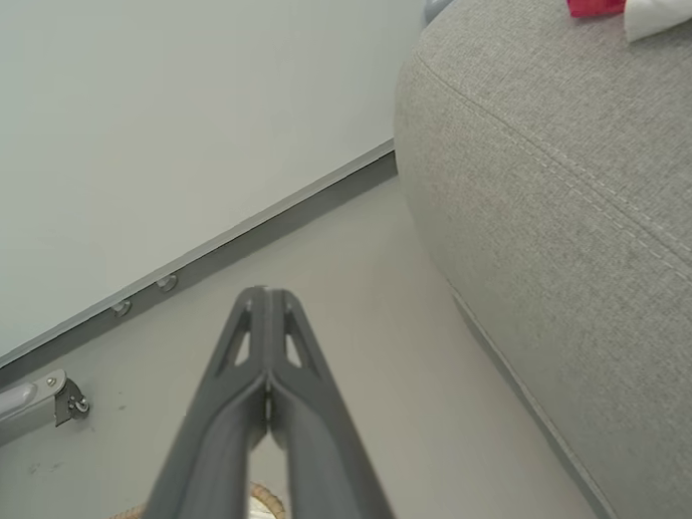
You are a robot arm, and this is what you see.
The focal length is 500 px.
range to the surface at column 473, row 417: 20.8 inches
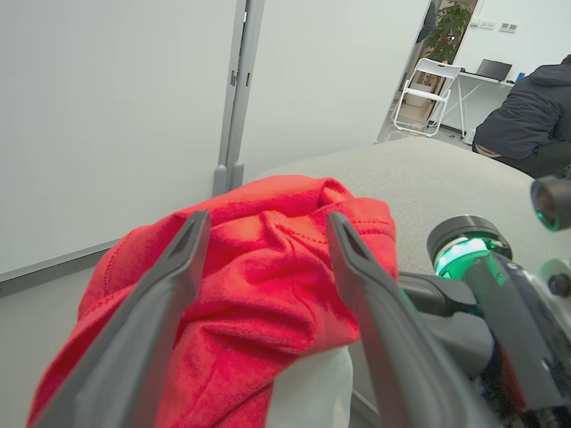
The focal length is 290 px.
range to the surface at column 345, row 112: 47.1 inches
